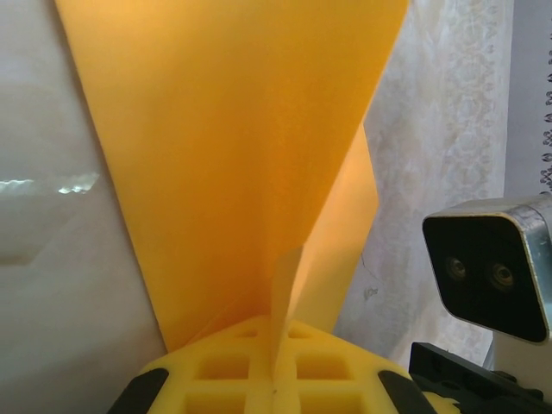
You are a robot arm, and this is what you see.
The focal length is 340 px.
Question: The spot at x=95, y=14 is how far from the camera?
[A] 0.060 metres
[B] 0.042 metres
[C] 0.029 metres
Answer: A

Question: The spot at x=101, y=128 is how far from the camera?
[A] 0.109 metres
[B] 0.037 metres
[C] 0.064 metres
[D] 0.022 metres
Answer: C

Question: The spot at x=65, y=193 is how far from the camera?
[A] 0.037 metres
[B] 0.061 metres
Answer: B

